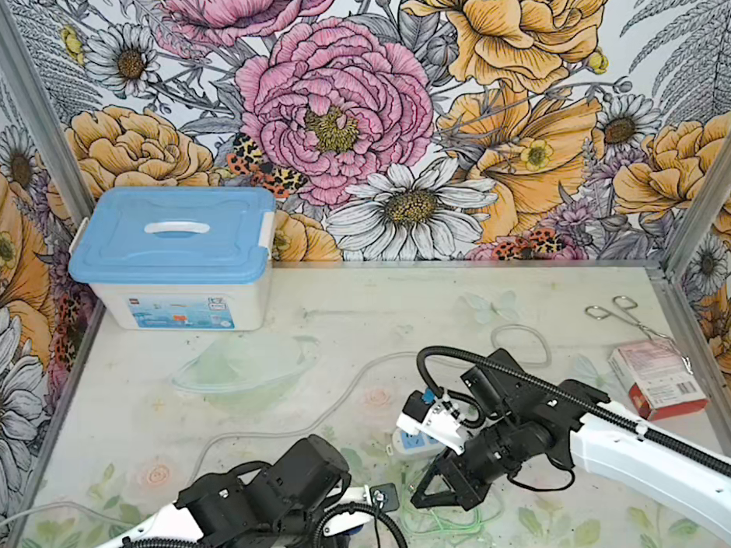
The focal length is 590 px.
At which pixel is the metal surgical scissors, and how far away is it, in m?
(625, 305), 1.171 m
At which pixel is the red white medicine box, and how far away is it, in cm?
(659, 384), 100.2 cm
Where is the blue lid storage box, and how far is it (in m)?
(160, 277), 0.990 m
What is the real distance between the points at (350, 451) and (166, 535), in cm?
48.0
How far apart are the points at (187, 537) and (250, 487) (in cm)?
9.9
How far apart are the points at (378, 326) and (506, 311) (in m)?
0.258
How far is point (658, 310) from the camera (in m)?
1.166
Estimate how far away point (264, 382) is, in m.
1.052
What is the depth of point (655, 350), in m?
1.051
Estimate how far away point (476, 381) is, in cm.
69.2
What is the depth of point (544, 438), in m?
0.602
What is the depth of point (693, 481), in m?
0.495
